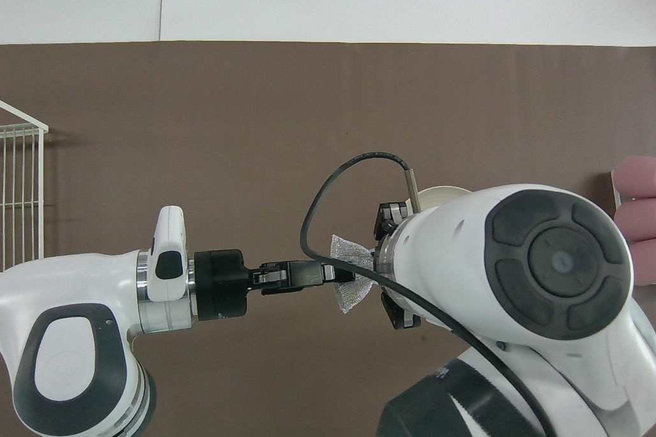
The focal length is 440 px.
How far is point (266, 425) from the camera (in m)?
0.815
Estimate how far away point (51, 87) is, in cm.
88.7
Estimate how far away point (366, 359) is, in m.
0.833
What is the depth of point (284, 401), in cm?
81.6
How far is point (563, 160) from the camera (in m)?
0.876
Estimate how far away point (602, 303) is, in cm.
19.2
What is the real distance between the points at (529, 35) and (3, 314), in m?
0.982
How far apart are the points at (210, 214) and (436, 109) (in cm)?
49.9
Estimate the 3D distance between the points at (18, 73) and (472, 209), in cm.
104.7
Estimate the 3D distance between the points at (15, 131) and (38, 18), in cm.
25.0
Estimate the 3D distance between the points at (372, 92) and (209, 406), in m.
0.685
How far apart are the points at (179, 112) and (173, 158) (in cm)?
9.6
